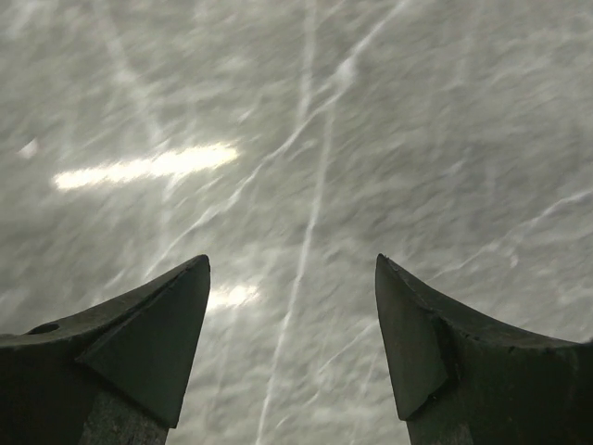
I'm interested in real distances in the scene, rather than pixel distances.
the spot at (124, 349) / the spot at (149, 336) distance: 0.012 m
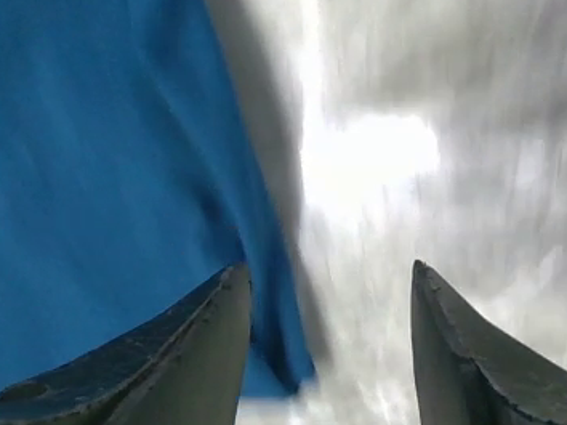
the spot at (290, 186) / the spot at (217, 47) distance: 0.051 m
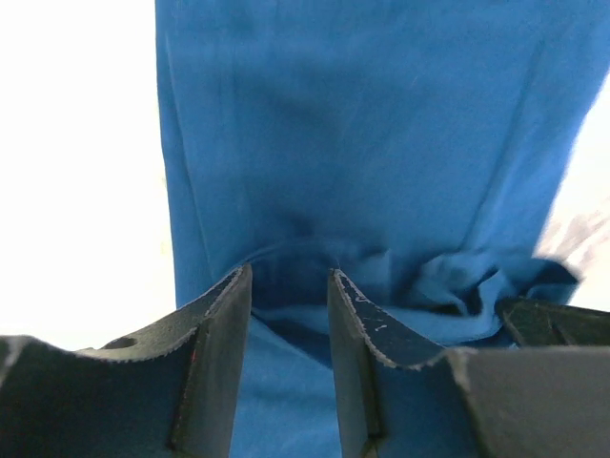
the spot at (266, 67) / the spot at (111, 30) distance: 0.065 m
